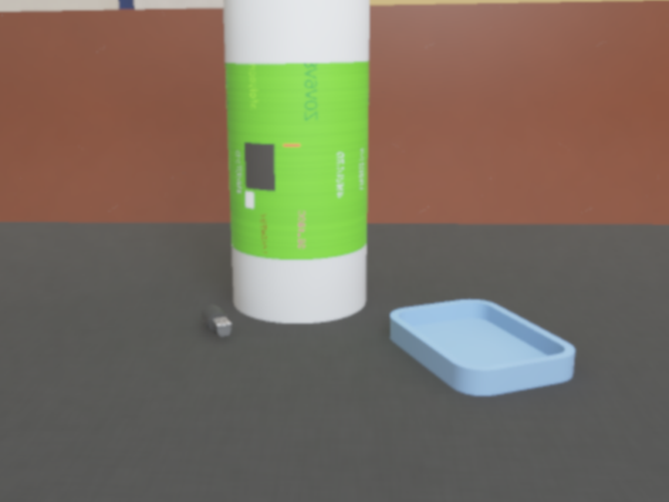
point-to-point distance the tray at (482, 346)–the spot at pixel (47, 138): 74 centimeters.
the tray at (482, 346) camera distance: 42 centimeters.
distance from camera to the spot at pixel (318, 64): 42 centimeters.
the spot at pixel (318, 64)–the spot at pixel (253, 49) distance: 4 centimeters.
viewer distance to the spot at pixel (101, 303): 49 centimeters.
